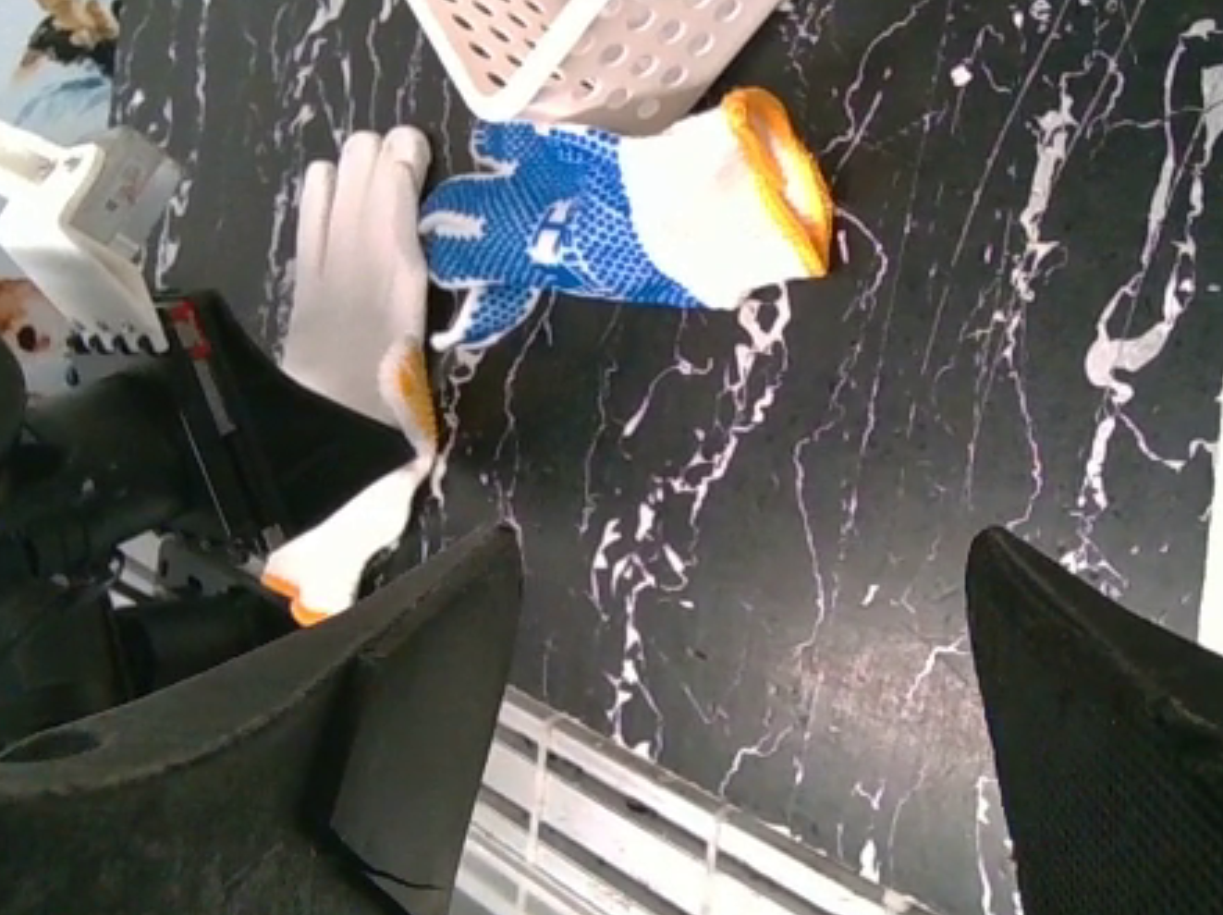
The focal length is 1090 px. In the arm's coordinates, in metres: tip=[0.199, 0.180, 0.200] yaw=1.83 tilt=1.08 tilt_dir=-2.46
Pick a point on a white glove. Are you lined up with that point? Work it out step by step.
White glove: pixel (356, 328)
Going straight down, the gripper lands at: (1165, 517)
Error right in the image ≈ -0.364 m
Error up in the image ≈ 0.080 m
Image right, in the arm's axes = (cos(yaw), sin(yaw)) = (cos(1.83), sin(1.83)) = (-0.256, 0.967)
Image up, in the arm's axes = (-sin(yaw), cos(yaw)) = (-0.967, -0.256)
Move = error right × image right + error up × image up = -0.364 × (-0.256, 0.967) + 0.080 × (-0.967, -0.256) = (0.016, -0.372) m
Target = tip + move = (0.199, 0.180) + (0.016, -0.372) = (0.215, -0.192) m
Length of the move = √(0.016² + (-0.372)²) = 0.372 m
Lined up (within 0.02 m)? 0.372 ≥ 0.02, so no
